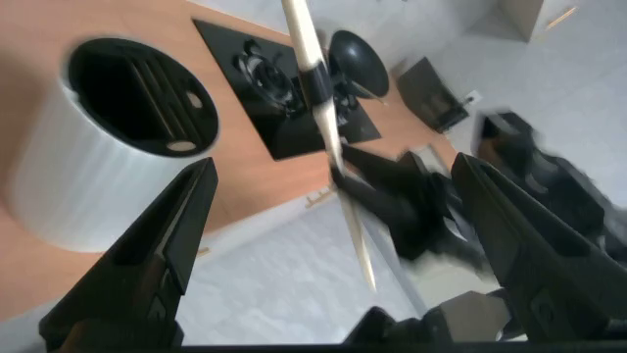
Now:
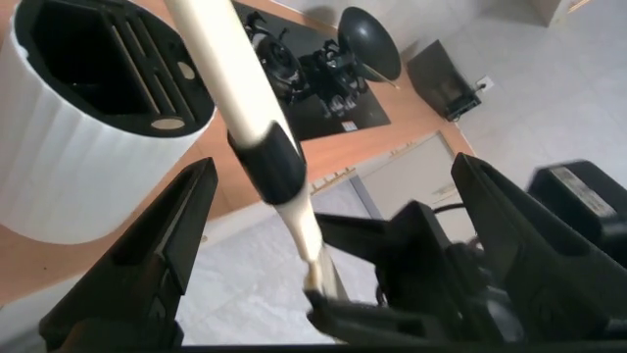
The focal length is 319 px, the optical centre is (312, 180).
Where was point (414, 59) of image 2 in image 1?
[403, 76]
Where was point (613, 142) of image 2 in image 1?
[596, 150]
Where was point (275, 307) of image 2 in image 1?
[275, 320]
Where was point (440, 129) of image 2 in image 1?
[431, 142]
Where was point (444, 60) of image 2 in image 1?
[432, 75]
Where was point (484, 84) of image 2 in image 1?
[472, 98]
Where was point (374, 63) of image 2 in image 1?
[364, 81]
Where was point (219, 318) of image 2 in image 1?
[220, 332]
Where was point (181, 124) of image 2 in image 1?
[193, 146]
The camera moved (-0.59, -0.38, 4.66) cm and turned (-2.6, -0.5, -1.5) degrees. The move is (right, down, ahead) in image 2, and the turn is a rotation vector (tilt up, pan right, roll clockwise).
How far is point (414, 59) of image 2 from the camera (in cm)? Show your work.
Match in image 1: (403, 76)
Lens distortion: small
Without the rotation = (403, 76) rotated by (2.6, 0.5, 1.5) degrees = (410, 62)
Shift in x = 410 - 414 = -4 px, too small to triangulate
Depth by eye ~ 173.0 cm
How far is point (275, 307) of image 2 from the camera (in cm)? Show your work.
Match in image 1: (275, 320)
Lens distortion: small
Without the rotation = (275, 320) rotated by (2.6, 0.5, 1.5) degrees = (275, 302)
Shift in y = 302 - 307 = -5 px, too small to triangulate
Depth by eye ~ 150.3 cm
